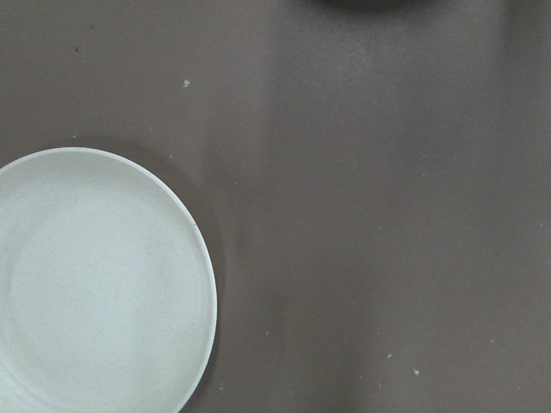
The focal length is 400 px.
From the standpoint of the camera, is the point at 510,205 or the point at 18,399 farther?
the point at 18,399

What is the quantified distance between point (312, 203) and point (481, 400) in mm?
166

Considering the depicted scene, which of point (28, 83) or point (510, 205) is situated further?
point (28, 83)

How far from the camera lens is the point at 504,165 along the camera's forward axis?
25.5 cm

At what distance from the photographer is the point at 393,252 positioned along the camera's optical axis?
0.862 ft

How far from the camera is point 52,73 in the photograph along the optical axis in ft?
0.978

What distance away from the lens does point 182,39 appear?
0.285 m

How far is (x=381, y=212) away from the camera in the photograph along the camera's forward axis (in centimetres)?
26.4

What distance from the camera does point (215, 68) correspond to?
0.281 meters

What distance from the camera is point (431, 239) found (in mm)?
260

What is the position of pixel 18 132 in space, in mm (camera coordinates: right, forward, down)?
(-196, 302, -55)

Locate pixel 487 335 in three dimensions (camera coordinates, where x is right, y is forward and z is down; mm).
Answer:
(135, 254, 84)

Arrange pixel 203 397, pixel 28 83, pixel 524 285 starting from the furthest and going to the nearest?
pixel 28 83
pixel 203 397
pixel 524 285

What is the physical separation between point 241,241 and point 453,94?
17.2 cm

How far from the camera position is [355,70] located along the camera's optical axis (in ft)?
0.881

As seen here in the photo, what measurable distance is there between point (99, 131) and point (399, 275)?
0.237 m

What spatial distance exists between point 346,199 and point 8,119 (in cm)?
26.2

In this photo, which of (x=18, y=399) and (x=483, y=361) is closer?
(x=483, y=361)

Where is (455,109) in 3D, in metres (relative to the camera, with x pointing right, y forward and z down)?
(0.116, 0.260, -0.062)

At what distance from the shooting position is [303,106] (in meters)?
0.272

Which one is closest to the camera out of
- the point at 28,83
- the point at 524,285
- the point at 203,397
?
the point at 524,285

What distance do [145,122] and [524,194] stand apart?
260 mm

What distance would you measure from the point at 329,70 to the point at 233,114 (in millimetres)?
72
